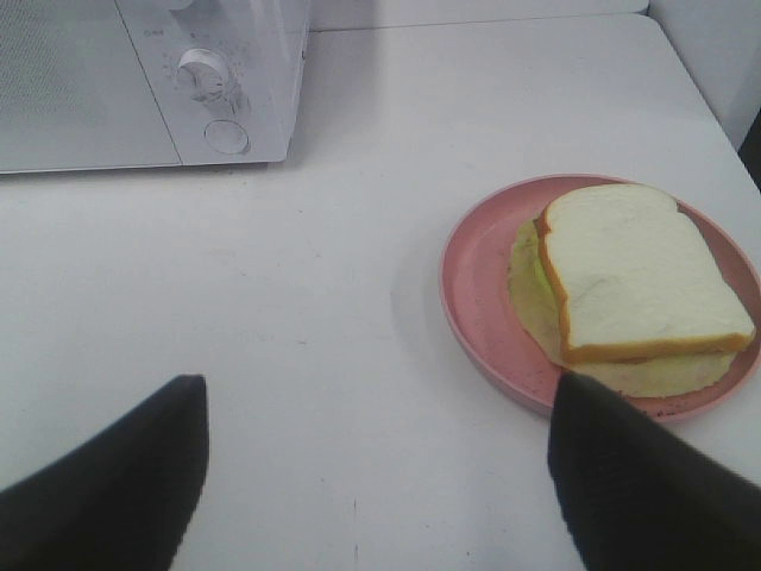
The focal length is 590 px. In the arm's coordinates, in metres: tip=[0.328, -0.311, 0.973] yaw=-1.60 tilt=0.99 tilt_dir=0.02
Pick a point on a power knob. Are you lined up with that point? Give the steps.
Power knob: pixel (205, 74)
Going straight down, the gripper lands: below the picture
Error right in the picture ≈ -0.133 m
Error up in the picture ≈ 0.321 m
Picture right, in the arm's axes = (cos(yaw), sin(yaw)) = (cos(-1.60), sin(-1.60)) = (-0.029, -1.000)
Picture up, in the arm's axes = (-sin(yaw), cos(yaw)) = (1.000, -0.029)
Move = error right × picture right + error up × picture up = -0.133 × (-0.029, -1.000) + 0.321 × (1.000, -0.029) = (0.325, 0.124) m
Target = tip + move = (0.328, -0.311) + (0.325, 0.124) = (0.653, -0.187) m
Length of the move = √(0.325² + 0.124²) = 0.348 m
Lined up (within 0.02 m)? 0.348 ≥ 0.02, so no
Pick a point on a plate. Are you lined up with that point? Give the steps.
Plate: pixel (490, 333)
Going straight down, the gripper lands: below the picture
Error right in the picture ≈ 0.065 m
Error up in the picture ≈ 0.154 m
Picture right, in the arm's axes = (cos(yaw), sin(yaw)) = (cos(-1.60), sin(-1.60)) = (-0.029, -1.000)
Picture up, in the arm's axes = (-sin(yaw), cos(yaw)) = (1.000, -0.029)
Move = error right × picture right + error up × picture up = 0.065 × (-0.029, -1.000) + 0.154 × (1.000, -0.029) = (0.152, -0.069) m
Target = tip + move = (0.328, -0.311) + (0.152, -0.069) = (0.480, -0.380) m
Length of the move = √(0.152² + (-0.069)²) = 0.167 m
Lined up (within 0.02 m)? 0.167 ≥ 0.02, so no
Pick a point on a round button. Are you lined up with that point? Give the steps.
Round button: pixel (226, 137)
Going straight down, the gripper lands: below the picture
Error right in the picture ≈ -0.138 m
Error up in the picture ≈ 0.333 m
Picture right, in the arm's axes = (cos(yaw), sin(yaw)) = (cos(-1.60), sin(-1.60)) = (-0.029, -1.000)
Picture up, in the arm's axes = (-sin(yaw), cos(yaw)) = (1.000, -0.029)
Move = error right × picture right + error up × picture up = -0.138 × (-0.029, -1.000) + 0.333 × (1.000, -0.029) = (0.337, 0.128) m
Target = tip + move = (0.328, -0.311) + (0.337, 0.128) = (0.665, -0.183) m
Length of the move = √(0.337² + 0.128²) = 0.360 m
Lined up (within 0.02 m)? 0.360 ≥ 0.02, so no
